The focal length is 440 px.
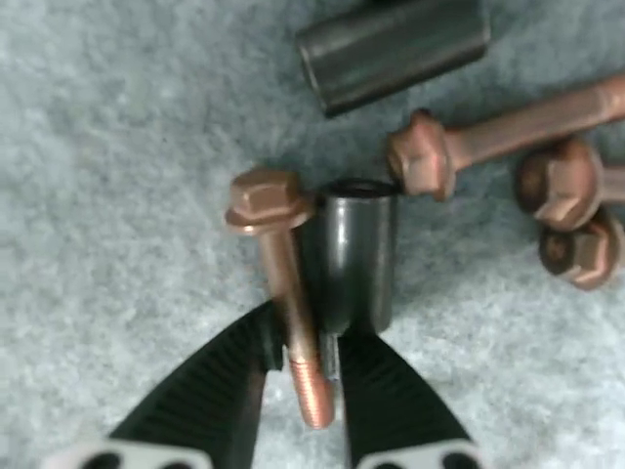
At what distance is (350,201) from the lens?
0.296ft

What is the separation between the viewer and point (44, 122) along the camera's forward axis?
9.2cm

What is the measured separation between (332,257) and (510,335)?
0.169 ft

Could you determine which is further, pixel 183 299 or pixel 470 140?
pixel 183 299

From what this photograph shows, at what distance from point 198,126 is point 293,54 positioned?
25 mm

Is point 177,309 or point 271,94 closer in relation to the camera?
point 271,94

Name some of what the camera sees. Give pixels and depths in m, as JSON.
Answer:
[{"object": "copper bolt", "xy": [275, 235], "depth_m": 0.092}, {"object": "dark sleeve", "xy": [356, 258], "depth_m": 0.095}]

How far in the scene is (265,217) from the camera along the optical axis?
0.090 m

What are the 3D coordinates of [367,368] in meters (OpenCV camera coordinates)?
(0.010, 0.029, 0.097)

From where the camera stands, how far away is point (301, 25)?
0.085 meters

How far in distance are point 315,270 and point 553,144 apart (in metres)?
0.057

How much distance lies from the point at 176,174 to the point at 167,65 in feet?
0.072

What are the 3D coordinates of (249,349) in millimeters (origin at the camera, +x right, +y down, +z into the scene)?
(-17, 26, 99)

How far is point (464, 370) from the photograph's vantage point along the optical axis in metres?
0.116

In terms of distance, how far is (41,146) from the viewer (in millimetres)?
94

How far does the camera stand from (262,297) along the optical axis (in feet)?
0.357

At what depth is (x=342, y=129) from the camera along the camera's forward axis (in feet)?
0.305

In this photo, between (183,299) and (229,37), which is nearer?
(229,37)
